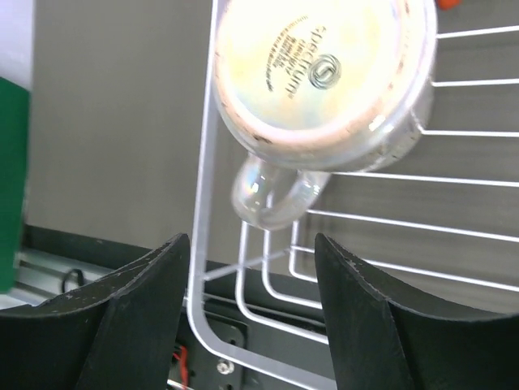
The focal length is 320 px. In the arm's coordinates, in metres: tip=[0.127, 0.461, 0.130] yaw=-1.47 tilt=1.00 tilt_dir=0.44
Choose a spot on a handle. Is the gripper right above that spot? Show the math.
Handle: pixel (255, 182)
Going straight down, the gripper lands at: (318, 229)
Offset right in the picture: about 0.002 m
Offset up in the picture: about 0.028 m
Picture right, in the arm's axes = (cos(yaw), sin(yaw)) = (cos(-1.47), sin(-1.47)) = (0.101, -0.995)
Picture up, in the arm's axes = (-sin(yaw), cos(yaw)) = (0.995, 0.101)
Move = offset right * picture right + offset up * picture up = 0.002 * (0.101, -0.995) + 0.028 * (0.995, 0.101) = (0.028, 0.001) m
Goal = tip + move = (0.127, 0.461) + (0.028, 0.001) = (0.155, 0.462) m
Distance to move = sqrt(0.028^2 + 0.001^2) = 0.028 m
Lined up (within 0.02 m)? 0.028 >= 0.02, so no
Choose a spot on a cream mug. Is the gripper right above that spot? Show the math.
Cream mug: pixel (323, 81)
Going straight down, the gripper lands at: (318, 229)
Offset right in the picture: about 0.041 m
Offset up in the picture: about 0.060 m
Picture right, in the arm's axes = (cos(yaw), sin(yaw)) = (cos(-1.47), sin(-1.47)) = (0.101, -0.995)
Picture up, in the arm's axes = (-sin(yaw), cos(yaw)) = (0.995, 0.101)
Move = offset right * picture right + offset up * picture up = 0.041 * (0.101, -0.995) + 0.060 * (0.995, 0.101) = (0.064, -0.035) m
Goal = tip + move = (0.127, 0.461) + (0.064, -0.035) = (0.191, 0.426) m
Distance to move = sqrt(0.064^2 + (-0.035)^2) = 0.073 m
Lined up (within 0.02 m)? 0.073 >= 0.02, so no
